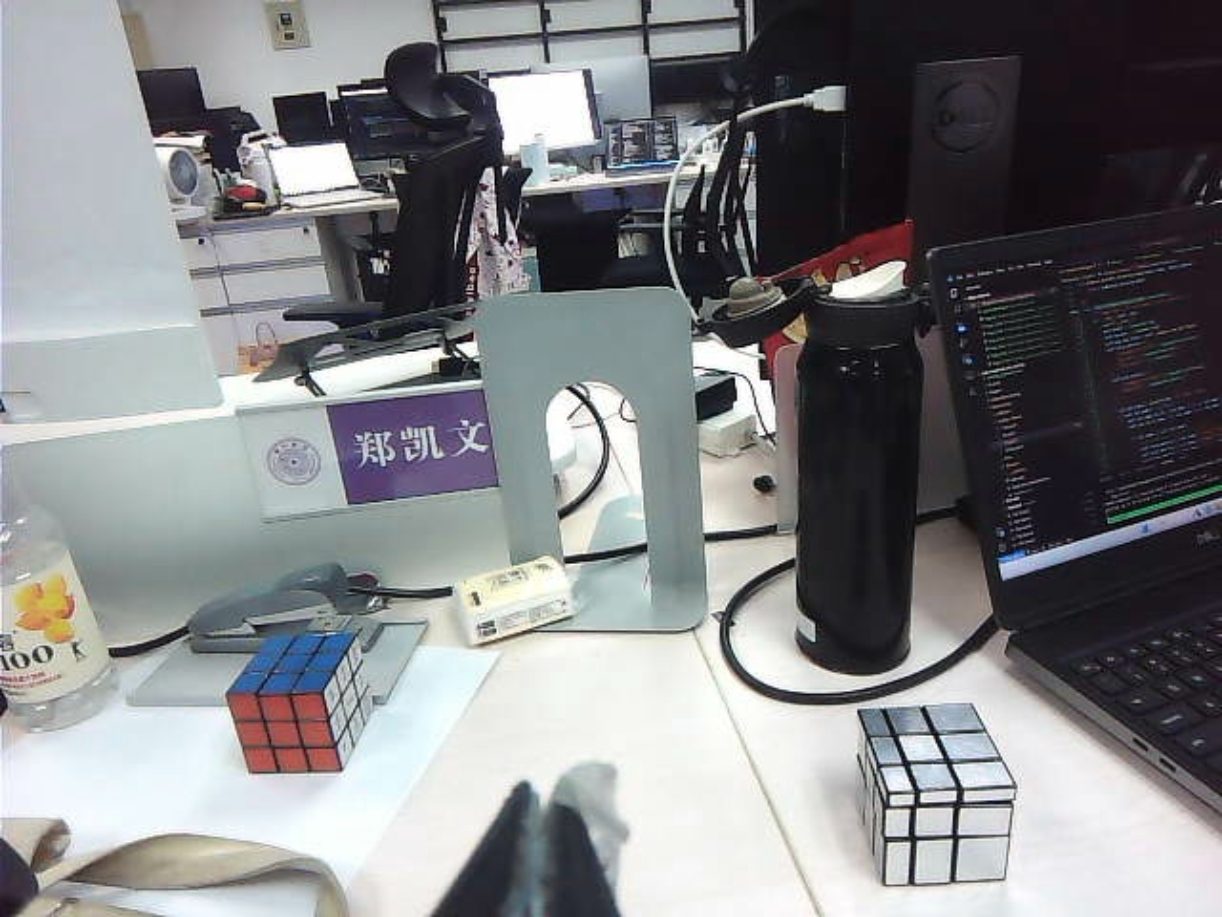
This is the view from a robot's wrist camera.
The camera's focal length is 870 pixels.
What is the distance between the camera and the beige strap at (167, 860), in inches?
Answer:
The depth is 17.2 inches.
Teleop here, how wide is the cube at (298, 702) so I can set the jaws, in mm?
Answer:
Approximately 85 millimeters.
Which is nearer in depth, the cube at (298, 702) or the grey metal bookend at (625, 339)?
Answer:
The cube is nearer.
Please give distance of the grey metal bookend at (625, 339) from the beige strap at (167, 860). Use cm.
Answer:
39.8 centimeters
